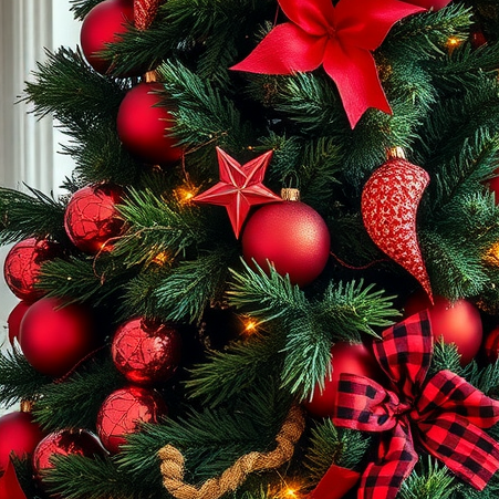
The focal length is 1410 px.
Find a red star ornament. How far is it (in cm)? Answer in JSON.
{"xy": [239, 187], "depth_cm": 123.0}
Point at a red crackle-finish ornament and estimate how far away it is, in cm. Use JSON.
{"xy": [397, 212], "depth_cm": 120.5}
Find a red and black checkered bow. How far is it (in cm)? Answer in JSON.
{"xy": [413, 427], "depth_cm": 124.2}
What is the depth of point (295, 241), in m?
1.219
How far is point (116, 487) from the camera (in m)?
1.291
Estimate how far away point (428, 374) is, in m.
1.246
